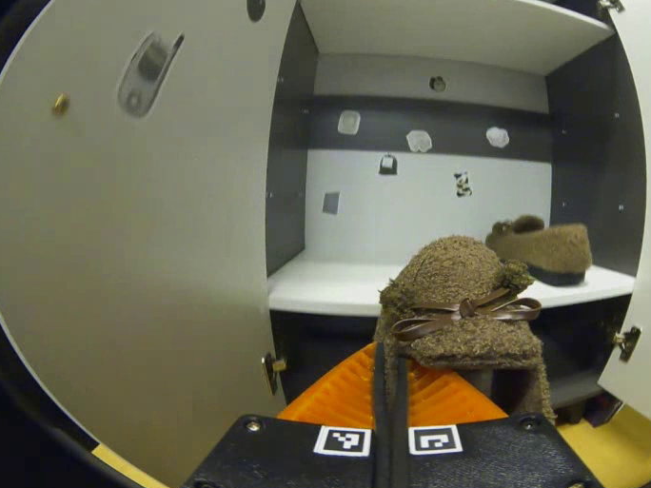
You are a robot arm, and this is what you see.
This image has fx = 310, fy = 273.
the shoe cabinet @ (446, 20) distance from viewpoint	12 in
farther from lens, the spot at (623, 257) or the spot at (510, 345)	the spot at (623, 257)
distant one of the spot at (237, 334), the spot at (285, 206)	the spot at (285, 206)
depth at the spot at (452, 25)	13 in
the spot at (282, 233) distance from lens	17 in
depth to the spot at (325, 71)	19 in
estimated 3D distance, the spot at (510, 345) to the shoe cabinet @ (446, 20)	19 in
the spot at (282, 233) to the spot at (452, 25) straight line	18 in
